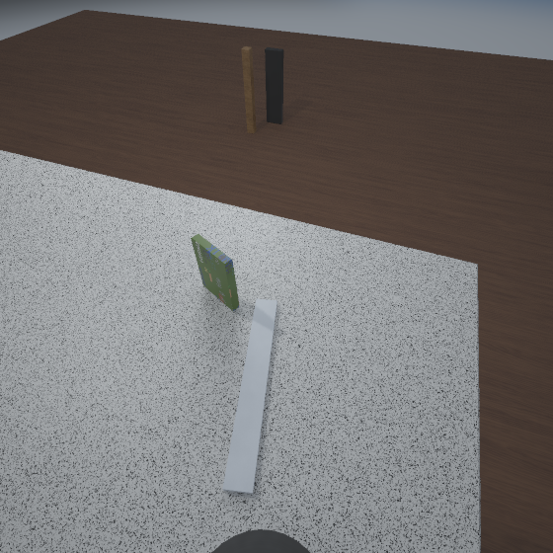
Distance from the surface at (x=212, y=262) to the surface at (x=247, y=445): 173 mm
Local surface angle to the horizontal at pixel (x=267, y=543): 64 deg
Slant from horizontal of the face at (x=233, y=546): 64 deg
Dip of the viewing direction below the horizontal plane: 50 deg
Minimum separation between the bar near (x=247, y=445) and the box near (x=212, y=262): 18 mm
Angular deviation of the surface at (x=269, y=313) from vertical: 89 deg
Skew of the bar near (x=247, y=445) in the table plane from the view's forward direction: 6 deg
